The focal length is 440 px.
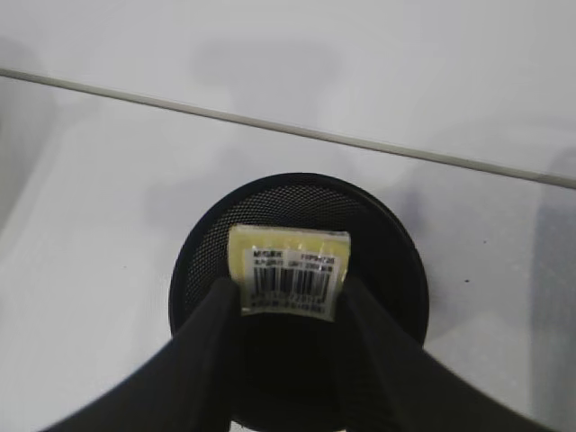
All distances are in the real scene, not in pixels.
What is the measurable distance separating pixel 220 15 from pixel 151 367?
27.4cm

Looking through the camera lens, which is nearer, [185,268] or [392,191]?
[185,268]

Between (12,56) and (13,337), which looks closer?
(13,337)

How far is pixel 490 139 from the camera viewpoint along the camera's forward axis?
25.7cm

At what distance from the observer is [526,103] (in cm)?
26.0

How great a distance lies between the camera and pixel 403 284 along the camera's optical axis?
14.2cm

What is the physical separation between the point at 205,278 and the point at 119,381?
129 millimetres

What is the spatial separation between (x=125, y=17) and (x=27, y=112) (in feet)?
0.31

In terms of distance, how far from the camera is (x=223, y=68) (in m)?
0.29

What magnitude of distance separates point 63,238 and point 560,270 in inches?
11.08

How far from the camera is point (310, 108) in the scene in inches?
10.79

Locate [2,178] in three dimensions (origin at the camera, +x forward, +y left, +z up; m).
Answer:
(0.289, 0.186, 0.013)

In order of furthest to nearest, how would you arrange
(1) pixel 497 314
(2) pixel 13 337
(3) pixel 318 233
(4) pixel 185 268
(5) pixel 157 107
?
(5) pixel 157 107 → (2) pixel 13 337 → (1) pixel 497 314 → (4) pixel 185 268 → (3) pixel 318 233

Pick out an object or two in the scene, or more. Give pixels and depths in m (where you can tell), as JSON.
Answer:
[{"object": "eraser", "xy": [289, 270], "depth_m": 0.110}, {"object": "black mesh pen holder", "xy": [193, 243]}]

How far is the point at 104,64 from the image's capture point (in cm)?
30.7

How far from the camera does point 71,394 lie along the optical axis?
0.24 m

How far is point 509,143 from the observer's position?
254mm

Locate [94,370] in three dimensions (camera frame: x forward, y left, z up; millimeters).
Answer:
(243, 106, -94)
